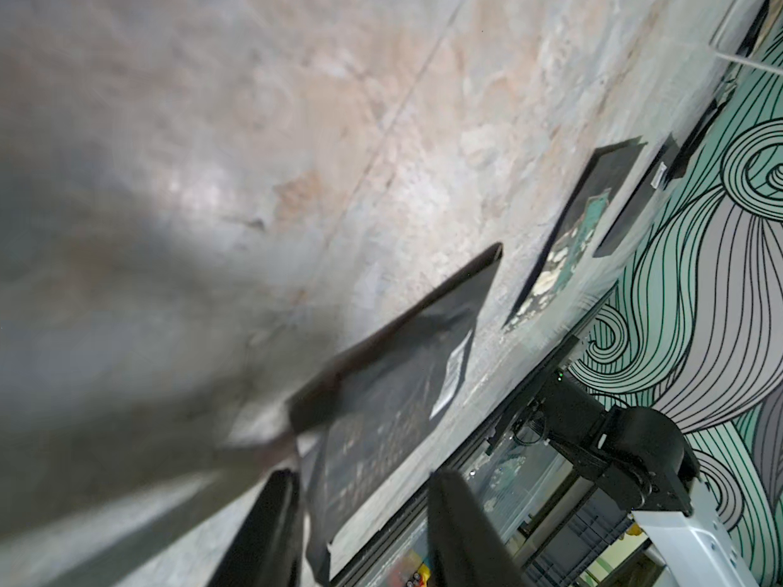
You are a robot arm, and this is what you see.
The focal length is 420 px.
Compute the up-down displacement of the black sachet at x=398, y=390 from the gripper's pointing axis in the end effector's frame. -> up by 0.005 m
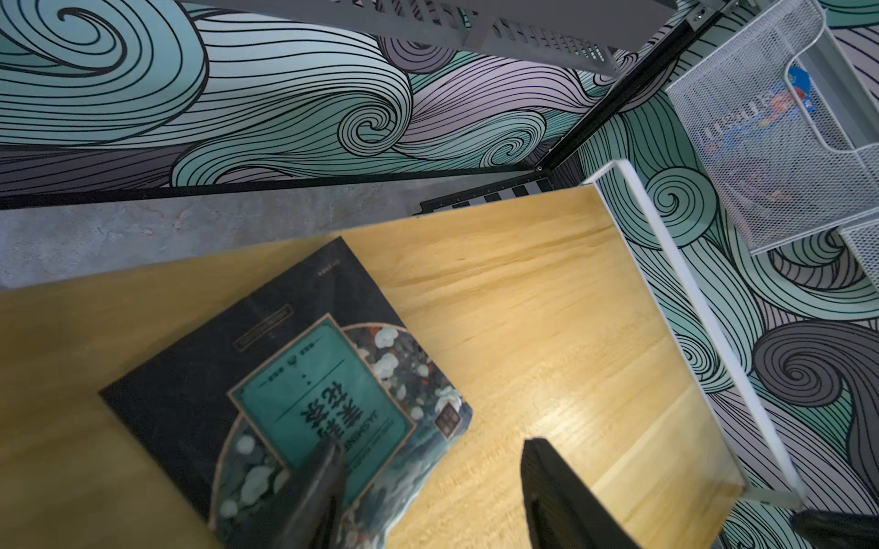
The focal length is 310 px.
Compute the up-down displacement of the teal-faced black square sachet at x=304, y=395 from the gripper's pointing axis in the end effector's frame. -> up by 0.011 m
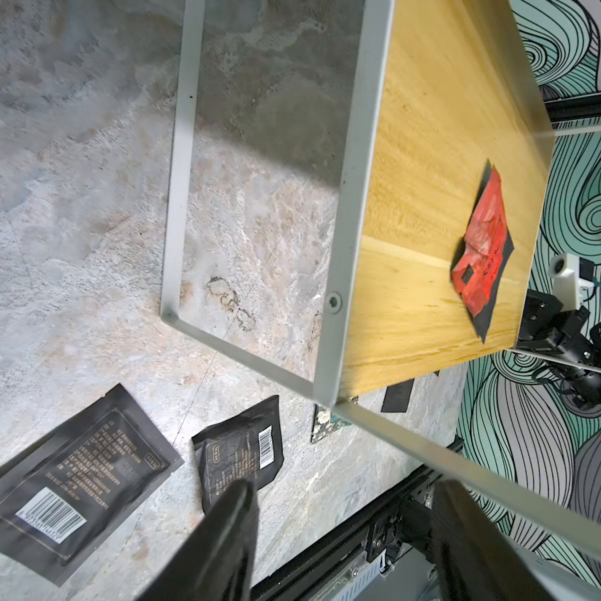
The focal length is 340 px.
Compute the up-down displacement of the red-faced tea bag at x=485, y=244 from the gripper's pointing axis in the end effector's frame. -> up by 0.027 m
